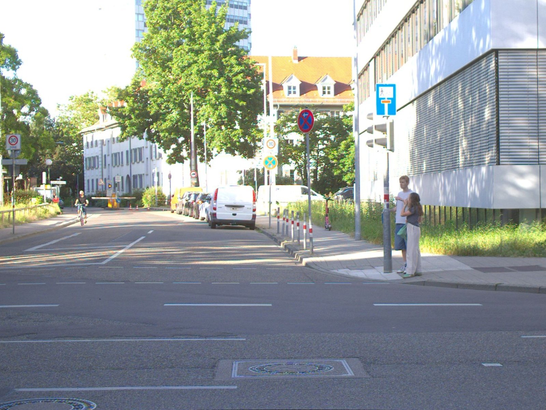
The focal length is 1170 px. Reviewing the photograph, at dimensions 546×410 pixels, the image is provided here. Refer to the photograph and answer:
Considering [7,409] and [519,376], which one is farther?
[519,376]

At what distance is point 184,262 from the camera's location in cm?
2644

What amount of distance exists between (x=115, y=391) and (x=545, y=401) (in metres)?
3.24

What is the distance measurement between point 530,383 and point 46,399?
375 centimetres

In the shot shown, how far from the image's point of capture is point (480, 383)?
920cm

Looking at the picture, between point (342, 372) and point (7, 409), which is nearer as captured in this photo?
point (7, 409)

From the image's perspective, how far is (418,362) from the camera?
10.5 m

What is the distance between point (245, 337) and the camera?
41.4 feet

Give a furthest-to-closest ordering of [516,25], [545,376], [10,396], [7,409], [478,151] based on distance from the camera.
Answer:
[478,151] → [516,25] → [545,376] → [10,396] → [7,409]

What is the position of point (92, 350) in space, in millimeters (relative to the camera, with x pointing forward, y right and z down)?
(11631, -1784, 1430)

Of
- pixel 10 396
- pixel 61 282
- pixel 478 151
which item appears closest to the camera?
pixel 10 396

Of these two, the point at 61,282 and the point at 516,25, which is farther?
the point at 516,25

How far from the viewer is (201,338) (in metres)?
12.4

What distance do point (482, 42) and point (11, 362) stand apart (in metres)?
25.7

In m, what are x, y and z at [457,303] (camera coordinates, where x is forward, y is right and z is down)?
(16.83, 2.66, 1.42)

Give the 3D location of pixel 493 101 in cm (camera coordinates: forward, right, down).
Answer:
(3329, 629, -292)

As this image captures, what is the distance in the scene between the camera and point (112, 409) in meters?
8.26

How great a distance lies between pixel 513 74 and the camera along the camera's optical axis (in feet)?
103

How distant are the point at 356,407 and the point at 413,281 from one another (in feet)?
43.2

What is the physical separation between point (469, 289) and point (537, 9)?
13.8 metres

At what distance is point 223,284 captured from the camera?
20.5 m

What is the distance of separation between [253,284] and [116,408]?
12377mm

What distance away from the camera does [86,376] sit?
979 centimetres
